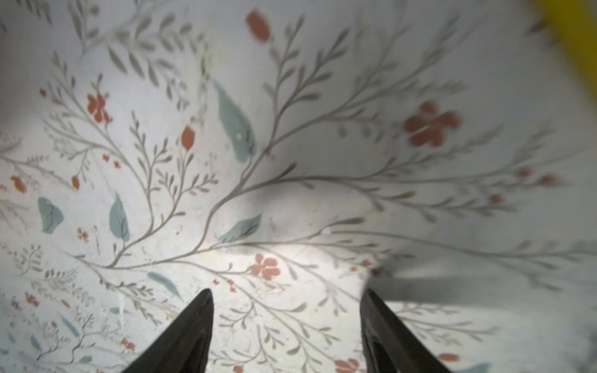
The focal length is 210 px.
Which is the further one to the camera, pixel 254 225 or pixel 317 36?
pixel 254 225

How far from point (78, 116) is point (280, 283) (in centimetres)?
12.9

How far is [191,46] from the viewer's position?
0.080 m

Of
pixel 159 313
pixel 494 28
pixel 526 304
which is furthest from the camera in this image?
pixel 159 313

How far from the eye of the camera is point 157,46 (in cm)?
8.3

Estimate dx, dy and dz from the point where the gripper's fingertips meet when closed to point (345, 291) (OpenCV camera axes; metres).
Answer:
(0.027, -0.002, 0.006)

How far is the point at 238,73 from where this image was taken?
79 millimetres

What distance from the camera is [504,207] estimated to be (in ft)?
0.238

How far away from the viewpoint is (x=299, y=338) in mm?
120

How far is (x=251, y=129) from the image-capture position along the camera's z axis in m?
0.085

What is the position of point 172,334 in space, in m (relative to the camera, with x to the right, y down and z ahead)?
(-0.038, 0.046, 0.068)

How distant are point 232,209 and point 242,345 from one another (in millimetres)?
91

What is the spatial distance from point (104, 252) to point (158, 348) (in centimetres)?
11.0

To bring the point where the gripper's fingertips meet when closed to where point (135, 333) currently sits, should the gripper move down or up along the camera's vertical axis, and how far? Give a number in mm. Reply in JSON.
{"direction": "down", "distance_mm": 58}

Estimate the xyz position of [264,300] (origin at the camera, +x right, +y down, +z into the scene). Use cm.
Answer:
(-1.4, 6.0, 11.6)

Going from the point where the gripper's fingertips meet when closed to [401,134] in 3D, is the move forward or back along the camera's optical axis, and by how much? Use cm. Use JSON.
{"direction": "back", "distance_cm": 2.2}

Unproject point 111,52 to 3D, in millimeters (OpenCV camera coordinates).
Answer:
(-75, -52, 89)

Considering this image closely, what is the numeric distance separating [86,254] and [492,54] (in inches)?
8.98

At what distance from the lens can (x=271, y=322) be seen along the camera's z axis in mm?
121

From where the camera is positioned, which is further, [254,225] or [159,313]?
[159,313]

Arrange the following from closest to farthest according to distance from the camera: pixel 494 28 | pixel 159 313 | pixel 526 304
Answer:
pixel 494 28
pixel 526 304
pixel 159 313

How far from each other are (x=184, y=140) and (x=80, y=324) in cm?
20.4

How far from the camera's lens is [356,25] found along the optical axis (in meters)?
0.066

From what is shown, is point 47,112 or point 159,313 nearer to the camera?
point 47,112

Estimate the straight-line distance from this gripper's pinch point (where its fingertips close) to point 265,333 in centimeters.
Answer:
4.7

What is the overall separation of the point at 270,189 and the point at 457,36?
0.078m

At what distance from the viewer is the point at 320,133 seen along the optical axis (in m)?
0.079
